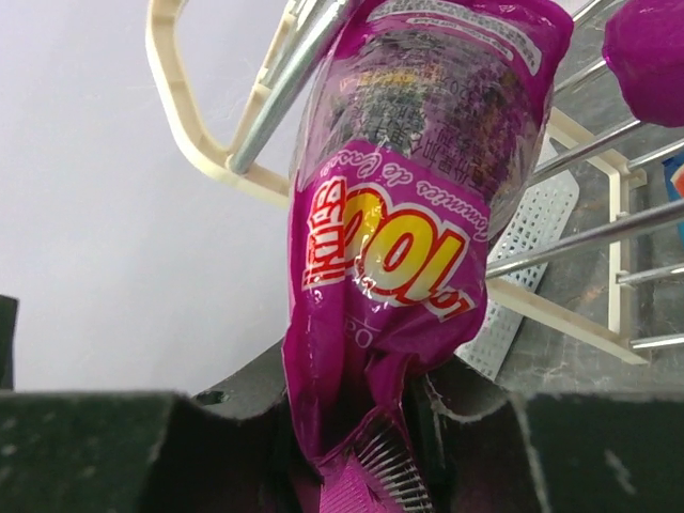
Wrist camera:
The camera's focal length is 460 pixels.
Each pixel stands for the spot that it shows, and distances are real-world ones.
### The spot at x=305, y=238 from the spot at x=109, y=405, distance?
I get 5.8 centimetres.

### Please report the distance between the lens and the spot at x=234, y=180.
About 24.3 centimetres.

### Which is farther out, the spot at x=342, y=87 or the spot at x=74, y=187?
The spot at x=74, y=187 is further away.

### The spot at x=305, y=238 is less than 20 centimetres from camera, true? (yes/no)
yes

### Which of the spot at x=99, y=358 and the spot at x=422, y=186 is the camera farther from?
The spot at x=99, y=358, I'd say.

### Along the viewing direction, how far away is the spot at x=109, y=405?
3.4 centimetres, roughly.

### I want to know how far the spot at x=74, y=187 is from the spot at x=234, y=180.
Around 44.2 centimetres, point to point.

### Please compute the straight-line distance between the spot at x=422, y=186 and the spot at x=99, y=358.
63.8 centimetres

